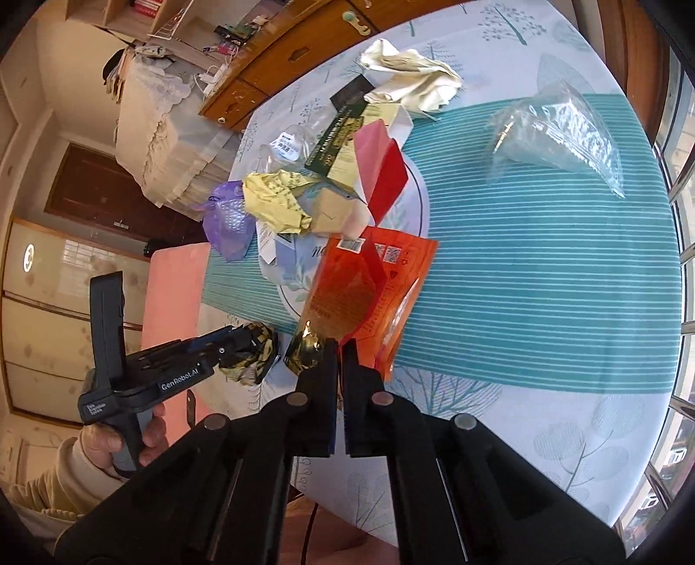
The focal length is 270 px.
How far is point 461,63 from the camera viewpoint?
199 millimetres

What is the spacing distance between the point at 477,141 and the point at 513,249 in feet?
0.320

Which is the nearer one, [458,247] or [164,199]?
[458,247]

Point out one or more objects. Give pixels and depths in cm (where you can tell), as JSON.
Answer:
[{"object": "orange foil pouch", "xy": [369, 287], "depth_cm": 20.5}, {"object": "thin red sheet", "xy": [382, 183]}]

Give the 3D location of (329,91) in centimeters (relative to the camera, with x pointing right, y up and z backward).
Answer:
(-1.5, 28.4, -34.8)

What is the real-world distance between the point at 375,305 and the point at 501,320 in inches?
3.53

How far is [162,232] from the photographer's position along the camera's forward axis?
119.05 inches

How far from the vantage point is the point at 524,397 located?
125 mm

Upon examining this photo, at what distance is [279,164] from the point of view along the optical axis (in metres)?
0.308

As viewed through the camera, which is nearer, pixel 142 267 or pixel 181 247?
pixel 181 247

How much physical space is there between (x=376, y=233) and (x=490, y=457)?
0.637 ft

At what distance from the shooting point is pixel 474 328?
160 millimetres

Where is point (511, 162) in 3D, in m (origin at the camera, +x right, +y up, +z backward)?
(0.129, 0.084, -0.160)

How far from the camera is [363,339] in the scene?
18.6cm

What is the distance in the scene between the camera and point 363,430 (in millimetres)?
72

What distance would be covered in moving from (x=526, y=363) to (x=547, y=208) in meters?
0.102

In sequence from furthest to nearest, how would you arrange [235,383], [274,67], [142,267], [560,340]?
1. [142,267]
2. [274,67]
3. [235,383]
4. [560,340]

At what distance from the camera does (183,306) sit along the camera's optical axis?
0.972 metres
